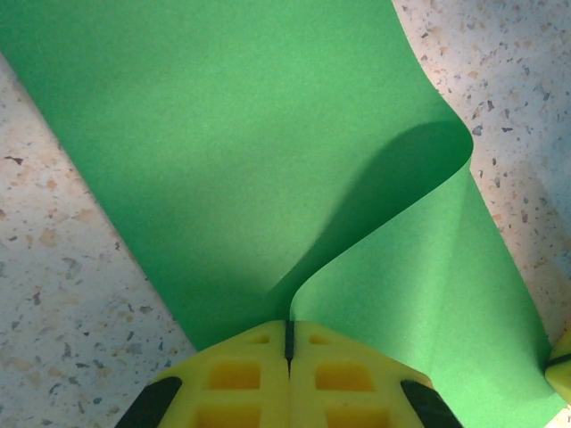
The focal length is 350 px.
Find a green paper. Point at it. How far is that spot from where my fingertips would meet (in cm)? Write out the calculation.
Where the fingertips would meet: pixel (290, 341), depth ~ 9.3 cm
Green paper: pixel (270, 149), depth ~ 9.2 cm
Forward = object depth - fingertip depth = 9.2 - 9.3 = -0.1 cm
Right of the fingertips ~ -0.5 cm
Down from the fingertips ~ -5.1 cm
Total distance = sqrt(forward**2 + right**2 + down**2) = sqrt((-0.1)**2 + (-0.5)**2 + (-5.1)**2) = 5.1 cm
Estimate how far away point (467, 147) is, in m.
0.108
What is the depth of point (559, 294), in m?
0.122
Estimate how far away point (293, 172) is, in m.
0.094
